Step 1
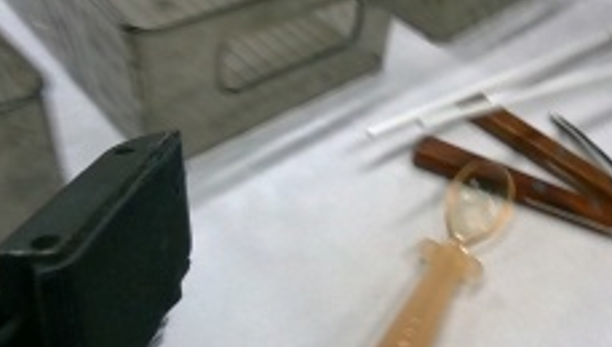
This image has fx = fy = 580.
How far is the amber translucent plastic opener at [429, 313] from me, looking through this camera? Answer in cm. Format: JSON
{"value_cm": 21.5}
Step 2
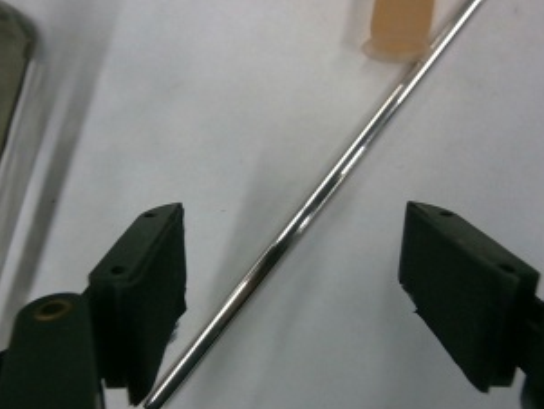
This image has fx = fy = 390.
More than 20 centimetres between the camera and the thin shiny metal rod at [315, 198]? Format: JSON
{"value": false}
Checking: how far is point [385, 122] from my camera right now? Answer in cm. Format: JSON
{"value_cm": 13.4}
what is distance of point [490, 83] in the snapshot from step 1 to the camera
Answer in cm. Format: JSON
{"value_cm": 33.3}
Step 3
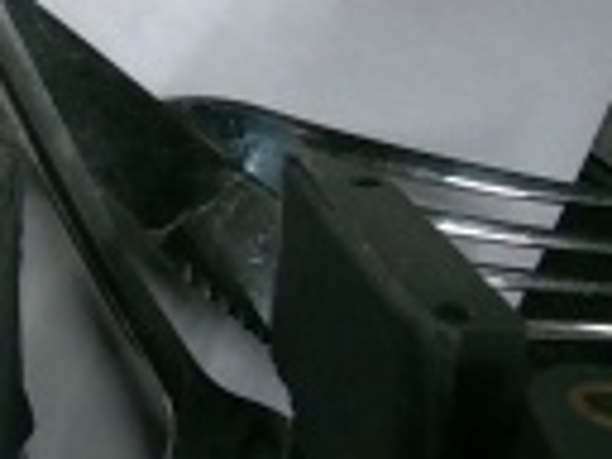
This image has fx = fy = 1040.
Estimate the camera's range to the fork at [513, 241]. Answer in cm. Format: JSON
{"value_cm": 12.8}
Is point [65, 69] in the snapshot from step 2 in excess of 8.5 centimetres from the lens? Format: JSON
{"value": true}
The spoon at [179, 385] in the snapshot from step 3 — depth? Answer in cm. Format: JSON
{"value_cm": 10.2}
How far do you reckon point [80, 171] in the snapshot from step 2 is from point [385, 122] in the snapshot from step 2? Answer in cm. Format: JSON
{"value_cm": 11.0}
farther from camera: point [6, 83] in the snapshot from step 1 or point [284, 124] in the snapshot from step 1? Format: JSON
{"value": "point [284, 124] in the snapshot from step 1"}
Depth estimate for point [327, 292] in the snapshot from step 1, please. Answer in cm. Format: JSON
{"value_cm": 23.3}
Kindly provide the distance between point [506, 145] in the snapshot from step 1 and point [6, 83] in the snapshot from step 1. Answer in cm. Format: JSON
{"value_cm": 23.1}
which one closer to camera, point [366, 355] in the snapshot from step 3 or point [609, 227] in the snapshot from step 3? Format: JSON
{"value": "point [366, 355] in the snapshot from step 3"}
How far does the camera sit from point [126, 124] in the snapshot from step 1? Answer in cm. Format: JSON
{"value_cm": 27.1}
